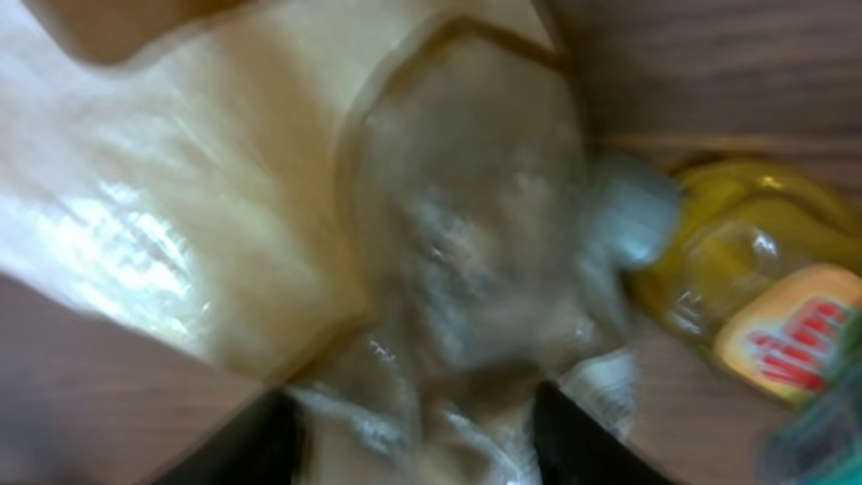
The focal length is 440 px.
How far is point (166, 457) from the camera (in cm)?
33.3
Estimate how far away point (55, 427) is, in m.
0.352
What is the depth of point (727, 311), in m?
0.117
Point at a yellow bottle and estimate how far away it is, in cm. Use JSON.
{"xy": [749, 287], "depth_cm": 11.3}
